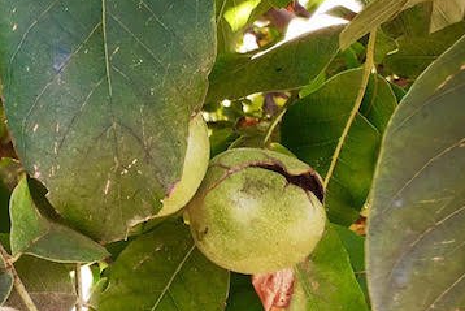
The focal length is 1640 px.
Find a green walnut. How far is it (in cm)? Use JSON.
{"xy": [257, 211], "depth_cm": 53.8}
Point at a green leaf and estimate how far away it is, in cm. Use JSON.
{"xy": [100, 34], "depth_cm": 46.7}
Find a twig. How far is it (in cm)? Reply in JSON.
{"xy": [372, 35], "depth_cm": 55.6}
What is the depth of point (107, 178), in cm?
45.7
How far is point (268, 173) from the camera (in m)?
0.55
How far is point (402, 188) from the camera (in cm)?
44.5
